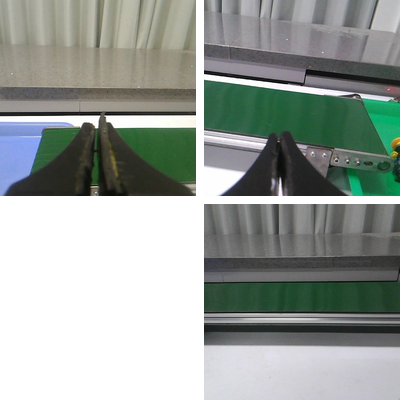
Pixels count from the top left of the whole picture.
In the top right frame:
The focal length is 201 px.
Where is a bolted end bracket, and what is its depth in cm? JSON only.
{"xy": [353, 160], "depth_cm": 27.0}
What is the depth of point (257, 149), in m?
0.29
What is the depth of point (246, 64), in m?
0.59
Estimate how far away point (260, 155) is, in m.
0.09
